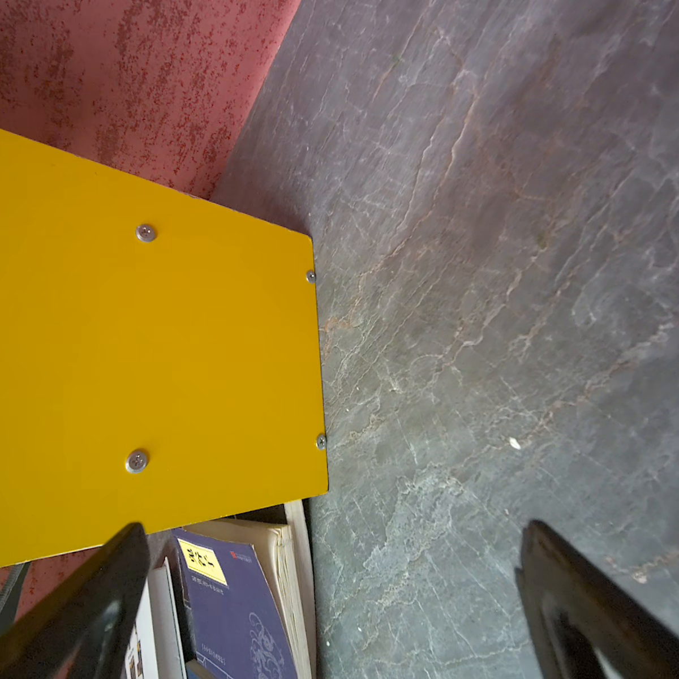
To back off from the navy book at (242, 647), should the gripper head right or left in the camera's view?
right

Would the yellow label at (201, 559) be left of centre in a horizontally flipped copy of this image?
no

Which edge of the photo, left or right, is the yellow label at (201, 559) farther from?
right

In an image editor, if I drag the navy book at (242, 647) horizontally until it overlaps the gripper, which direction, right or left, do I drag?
right

